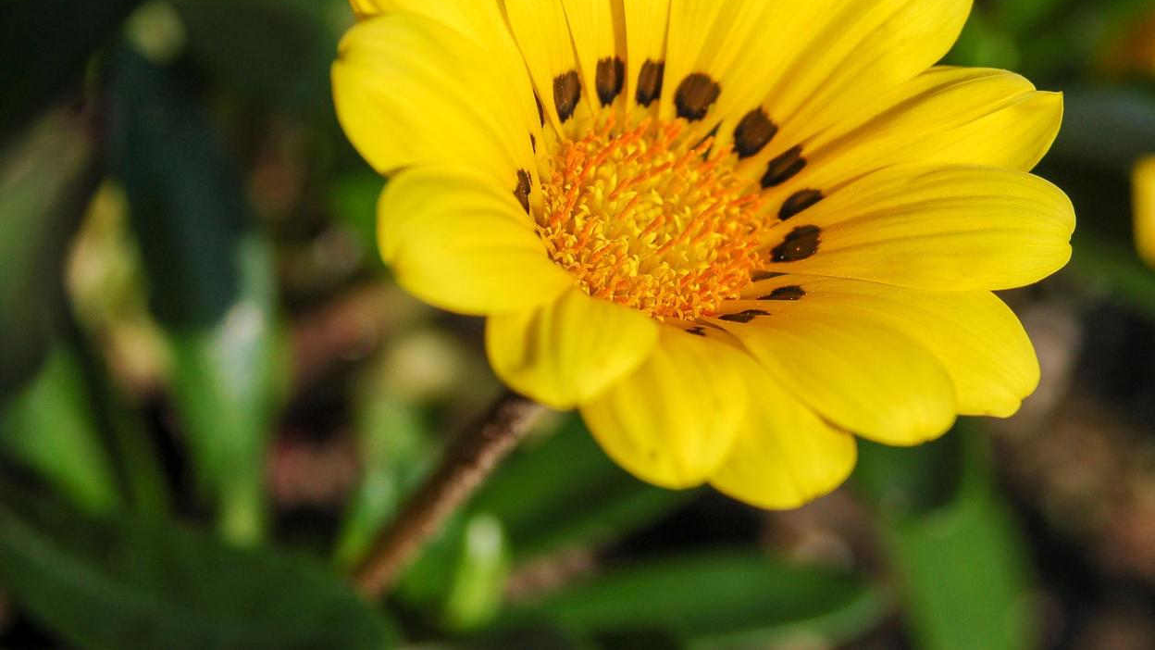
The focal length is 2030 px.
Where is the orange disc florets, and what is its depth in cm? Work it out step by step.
Pixel: (652, 219)
Edges: (549, 168), (753, 268)
Apparent size = √((753 - 549)² + (268 - 168)²) = 227 px
Real size ≈ 2.2 cm
Depth = focal length × real size / apparent size = 2030 × 2.2 / 227 = 19.7 cm
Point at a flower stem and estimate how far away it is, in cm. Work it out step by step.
Pixel: (446, 491)
Edges: (359, 589), (526, 398)
Apparent size = √((526 - 359)² + (589 - 398)²) = 254 px
Real size ≈ 2.3 cm
Depth = focal length × real size / apparent size = 2030 × 2.3 / 254 = 18.4 cm
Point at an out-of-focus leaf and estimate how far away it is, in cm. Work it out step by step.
Pixel: (201, 278)
Edges: (135, 53), (258, 531)
Apparent size = √((258 - 135)² + (531 - 53)²) = 494 px
Real size ≈ 5.7 cm
Depth = focal length × real size / apparent size = 2030 × 5.7 / 494 = 23.4 cm
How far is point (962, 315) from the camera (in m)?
0.167
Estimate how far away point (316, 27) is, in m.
0.223
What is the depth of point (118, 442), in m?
0.239
